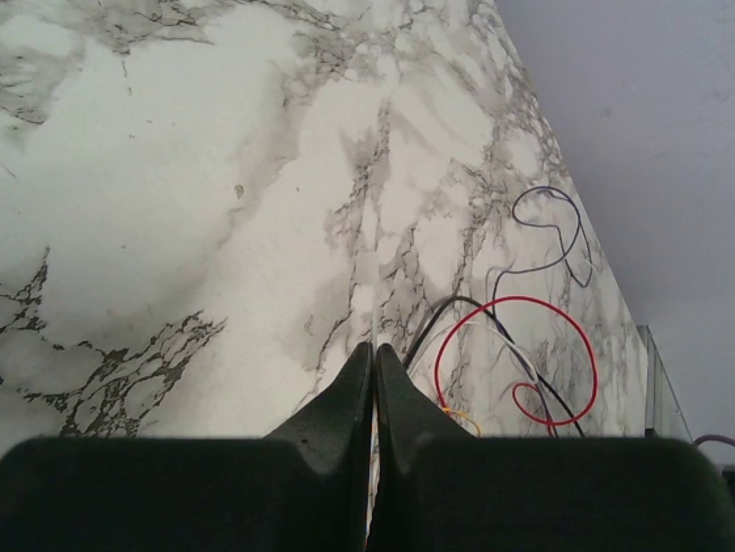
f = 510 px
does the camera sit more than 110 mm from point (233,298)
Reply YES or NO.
YES
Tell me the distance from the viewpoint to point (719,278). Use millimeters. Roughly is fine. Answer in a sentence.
The distance between the lens and point (719,278) is 682 mm.
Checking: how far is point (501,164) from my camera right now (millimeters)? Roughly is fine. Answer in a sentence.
Seen from the camera, point (501,164) lies at a depth of 448 mm.
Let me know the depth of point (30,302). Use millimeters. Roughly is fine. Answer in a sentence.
In camera coordinates, point (30,302) has a depth of 136 mm.
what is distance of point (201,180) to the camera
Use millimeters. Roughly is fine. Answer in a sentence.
The depth at point (201,180) is 190 mm.
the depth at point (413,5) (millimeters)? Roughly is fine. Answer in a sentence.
Along the camera's viewing axis, point (413,5) is 398 mm out.
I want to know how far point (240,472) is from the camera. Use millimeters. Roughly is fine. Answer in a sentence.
As far as I can tell, point (240,472) is 33 mm from the camera.
